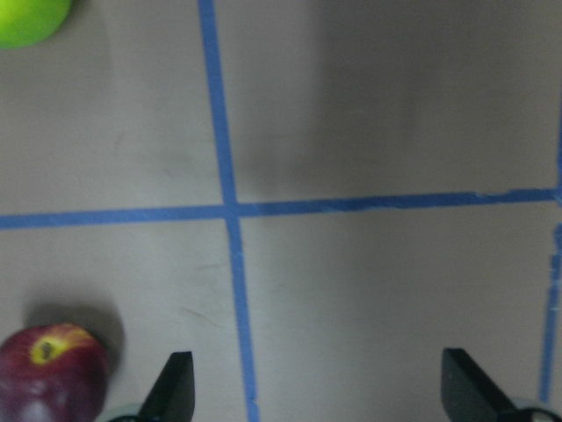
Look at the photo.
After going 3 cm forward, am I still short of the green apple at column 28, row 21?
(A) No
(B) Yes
B

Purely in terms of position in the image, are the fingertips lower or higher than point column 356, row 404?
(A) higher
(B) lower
A

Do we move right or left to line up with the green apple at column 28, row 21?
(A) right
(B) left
B

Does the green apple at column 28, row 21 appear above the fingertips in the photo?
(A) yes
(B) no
A

